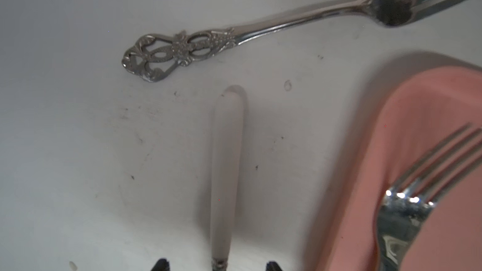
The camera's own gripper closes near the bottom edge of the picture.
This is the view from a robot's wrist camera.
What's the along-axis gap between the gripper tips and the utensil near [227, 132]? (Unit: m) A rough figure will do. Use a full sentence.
The utensil near [227, 132] lies ahead of the gripper tips, along the gripper axis, by 0.05 m.
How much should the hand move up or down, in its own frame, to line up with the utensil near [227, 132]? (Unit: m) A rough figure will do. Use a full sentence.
The up/down move of the end effector in its own frame that lines it up with the utensil near [227, 132] is 0.04 m up.
